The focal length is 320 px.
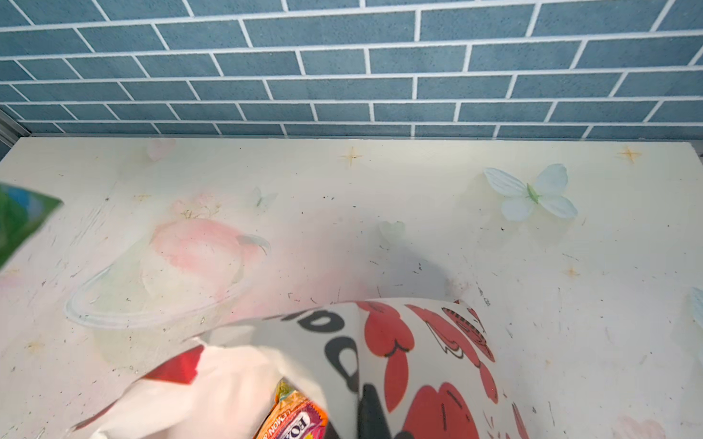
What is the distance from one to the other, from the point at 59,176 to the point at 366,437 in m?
0.688

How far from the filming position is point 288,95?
1.571 ft

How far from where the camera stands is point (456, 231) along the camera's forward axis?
0.403 meters

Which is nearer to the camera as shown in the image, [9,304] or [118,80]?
[9,304]

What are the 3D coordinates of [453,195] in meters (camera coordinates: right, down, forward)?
(0.136, -0.029, 0.430)

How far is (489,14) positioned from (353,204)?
0.260 metres

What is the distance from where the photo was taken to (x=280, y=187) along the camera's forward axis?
467mm

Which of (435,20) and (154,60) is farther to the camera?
(154,60)

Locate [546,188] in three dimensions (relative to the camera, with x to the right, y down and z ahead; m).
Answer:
(0.254, -0.037, 0.418)

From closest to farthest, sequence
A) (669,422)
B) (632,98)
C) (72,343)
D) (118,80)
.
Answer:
(669,422) → (72,343) → (632,98) → (118,80)

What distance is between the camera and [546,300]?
35.1 centimetres

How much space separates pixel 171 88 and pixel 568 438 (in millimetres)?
637

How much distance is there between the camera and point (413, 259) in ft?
1.284

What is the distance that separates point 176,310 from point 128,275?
9.3cm

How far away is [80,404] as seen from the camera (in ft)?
1.152

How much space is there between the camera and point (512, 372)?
32.0 centimetres

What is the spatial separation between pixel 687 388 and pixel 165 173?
676mm

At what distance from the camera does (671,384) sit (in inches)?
11.85

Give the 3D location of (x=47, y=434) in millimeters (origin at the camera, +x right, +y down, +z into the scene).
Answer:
(-323, 213, 343)

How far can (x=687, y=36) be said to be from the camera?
351 millimetres

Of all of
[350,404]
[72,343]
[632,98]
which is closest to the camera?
[350,404]

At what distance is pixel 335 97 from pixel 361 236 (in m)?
0.199

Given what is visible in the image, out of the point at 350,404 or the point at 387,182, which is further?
the point at 387,182
